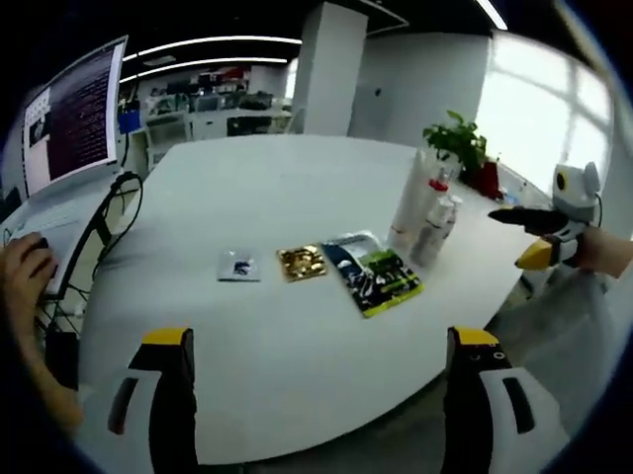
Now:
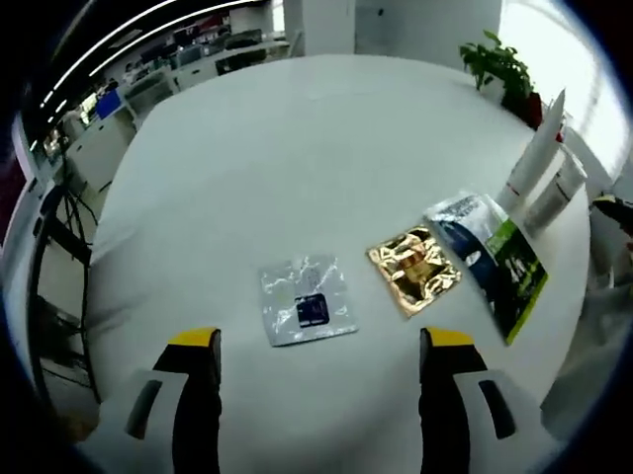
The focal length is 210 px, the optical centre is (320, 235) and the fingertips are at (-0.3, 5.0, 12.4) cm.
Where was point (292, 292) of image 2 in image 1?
[234, 259]
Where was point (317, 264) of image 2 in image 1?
[250, 252]
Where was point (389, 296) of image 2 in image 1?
[281, 271]
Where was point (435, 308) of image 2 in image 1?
[306, 282]
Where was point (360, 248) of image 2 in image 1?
[274, 249]
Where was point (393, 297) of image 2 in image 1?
[282, 272]
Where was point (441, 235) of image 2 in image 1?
[324, 251]
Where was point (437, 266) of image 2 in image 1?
[316, 264]
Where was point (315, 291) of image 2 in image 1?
[245, 261]
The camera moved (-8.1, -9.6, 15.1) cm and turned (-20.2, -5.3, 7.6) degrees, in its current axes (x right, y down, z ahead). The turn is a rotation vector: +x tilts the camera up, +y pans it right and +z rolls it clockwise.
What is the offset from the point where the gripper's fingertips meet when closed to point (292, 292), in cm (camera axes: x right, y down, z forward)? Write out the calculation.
Match in image 1: (234, 259)
Lens distortion: small
With the camera's turn undone = (234, 259) rotated by (20.2, 5.3, -7.6) degrees = (254, 194)
Disparity in y = 194 - 292 = -98 px
Pixels from centre = 194 - 235 = -41 px
Depth = (focal length × move down - pixels from centre × move ahead) / disparity = (210 × (-9.6) - (-41) × 15.1) / (-98) = (-2016 - (-619.1)) / (-98) = -1396.9 / (-98) = 14.3 cm
Right of the camera ≈ -2.0 cm
Down from the camera ≈ 4.0 cm
Offset = (right, down, depth) - fingertips = (-2.0, 4.0, 14.3) - (-0.3, 5.0, 12.4) = (-1.7, -1.0, 1.9) cm
Would closing now pinch that exact spot? no
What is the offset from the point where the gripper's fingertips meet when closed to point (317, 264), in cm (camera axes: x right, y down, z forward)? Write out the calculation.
Match in image 1: (250, 252)
Lens distortion: small
With the camera's turn undone = (250, 252) rotated by (20.2, 5.3, -7.6) degrees = (267, 185)
Disparity in y = 185 - 264 = -79 px
Pixels from centre = 185 - 235 = -50 px
Depth = (focal length × move down - pixels from centre × move ahead) / disparity = (210 × (-9.6) - (-50) × 15.1) / (-79) = (-2016 - (-755)) / (-79) = -1261 / (-79) = 16.0 cm
Right of the camera = (x - centre x) × depth / focal length = (317 - 320) × 16.0 / 210 = -0.2 cm
Down from the camera = (y - centre y) × depth / focal length = (264 - 235) × 16.0 / 210 = 2.2 cm
Offset = (right, down, depth) - fingertips = (-0.2, 2.2, 16.0) - (-0.3, 5.0, 12.4) = (0.1, -2.8, 3.6) cm
Would closing now pinch that exact spot? no
